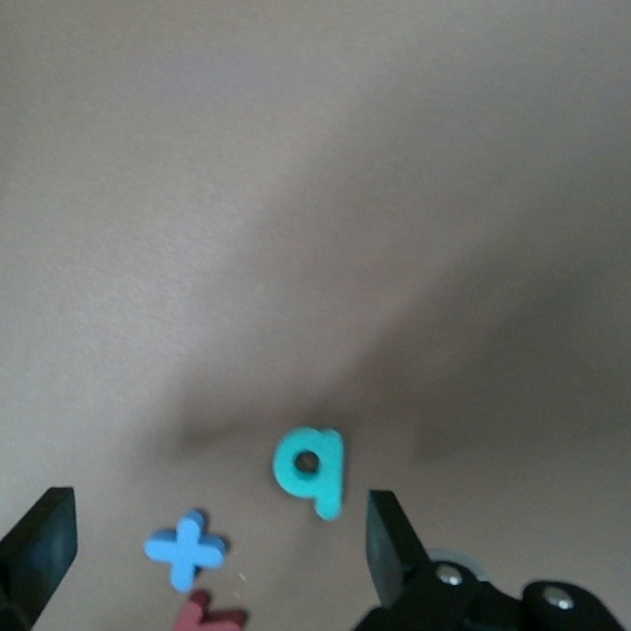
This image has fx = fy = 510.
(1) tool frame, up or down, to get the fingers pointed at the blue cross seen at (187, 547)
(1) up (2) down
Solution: 2
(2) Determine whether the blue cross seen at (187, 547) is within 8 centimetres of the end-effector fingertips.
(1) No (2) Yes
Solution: 2
